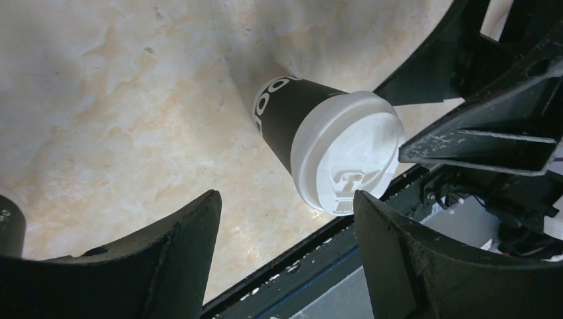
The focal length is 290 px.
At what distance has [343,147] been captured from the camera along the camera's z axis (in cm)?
17.3

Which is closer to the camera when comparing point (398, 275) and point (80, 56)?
point (398, 275)

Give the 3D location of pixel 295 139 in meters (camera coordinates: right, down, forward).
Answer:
(0.006, -0.013, 0.183)

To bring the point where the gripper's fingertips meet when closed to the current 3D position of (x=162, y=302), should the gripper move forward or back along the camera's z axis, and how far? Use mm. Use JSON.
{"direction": "back", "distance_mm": 68}

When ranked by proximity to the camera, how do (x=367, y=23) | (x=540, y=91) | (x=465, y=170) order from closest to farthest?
(x=540, y=91) → (x=367, y=23) → (x=465, y=170)

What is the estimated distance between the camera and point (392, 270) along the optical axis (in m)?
0.10

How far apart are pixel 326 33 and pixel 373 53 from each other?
66 millimetres

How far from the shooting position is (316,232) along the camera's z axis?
0.41m

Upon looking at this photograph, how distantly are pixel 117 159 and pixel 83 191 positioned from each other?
38mm

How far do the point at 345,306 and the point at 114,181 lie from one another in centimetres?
48.2

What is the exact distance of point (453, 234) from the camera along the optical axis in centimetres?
64.5

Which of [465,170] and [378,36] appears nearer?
[378,36]

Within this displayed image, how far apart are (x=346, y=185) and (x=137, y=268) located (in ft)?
0.47

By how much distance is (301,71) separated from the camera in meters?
0.27

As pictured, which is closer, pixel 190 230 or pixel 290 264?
pixel 190 230

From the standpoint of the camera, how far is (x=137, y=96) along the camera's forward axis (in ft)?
0.71

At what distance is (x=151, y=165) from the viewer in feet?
0.81

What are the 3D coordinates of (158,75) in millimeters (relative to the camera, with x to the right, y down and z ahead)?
(-97, -64, 217)

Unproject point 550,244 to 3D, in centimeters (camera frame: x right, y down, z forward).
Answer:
(70.9, 22.7, 76.3)

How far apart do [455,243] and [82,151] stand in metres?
0.24

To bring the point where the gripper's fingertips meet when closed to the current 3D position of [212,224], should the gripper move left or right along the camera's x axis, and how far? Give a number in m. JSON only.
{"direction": "left", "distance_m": 0.035}

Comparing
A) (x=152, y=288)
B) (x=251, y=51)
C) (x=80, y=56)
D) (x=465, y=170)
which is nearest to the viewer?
(x=152, y=288)

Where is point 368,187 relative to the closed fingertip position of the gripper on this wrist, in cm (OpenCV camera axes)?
(5.8, 0.1, 5.4)

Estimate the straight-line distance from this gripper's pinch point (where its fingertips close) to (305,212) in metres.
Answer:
0.23

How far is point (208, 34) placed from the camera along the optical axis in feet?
0.72

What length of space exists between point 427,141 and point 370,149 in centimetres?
3.3

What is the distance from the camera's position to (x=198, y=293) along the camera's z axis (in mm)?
113
